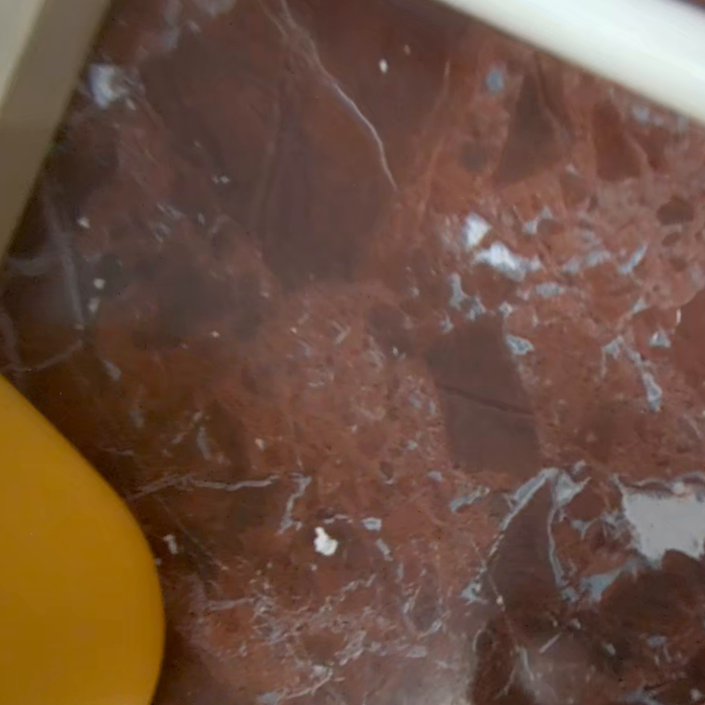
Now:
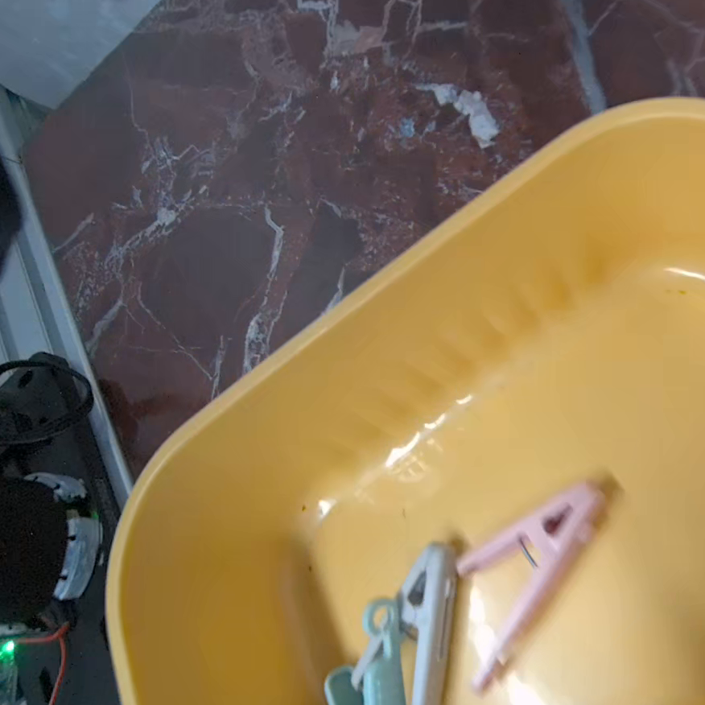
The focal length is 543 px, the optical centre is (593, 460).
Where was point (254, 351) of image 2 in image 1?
out of view
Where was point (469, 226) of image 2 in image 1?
out of view
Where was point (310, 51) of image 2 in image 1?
out of view
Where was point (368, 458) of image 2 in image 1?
out of view
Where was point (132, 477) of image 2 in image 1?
out of view
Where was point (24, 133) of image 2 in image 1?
out of view
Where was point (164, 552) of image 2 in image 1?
out of view
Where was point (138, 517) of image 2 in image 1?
out of view
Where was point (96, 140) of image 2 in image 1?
out of view
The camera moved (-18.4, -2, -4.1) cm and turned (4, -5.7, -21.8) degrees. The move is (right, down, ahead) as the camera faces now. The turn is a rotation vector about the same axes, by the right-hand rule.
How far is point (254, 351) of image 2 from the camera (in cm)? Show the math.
In image 1: out of view, so can't triangulate
Depth by eye ≈ 26.1 cm
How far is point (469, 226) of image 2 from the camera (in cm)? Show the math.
In image 1: out of view, so can't triangulate
Depth by eye ≈ 16.4 cm
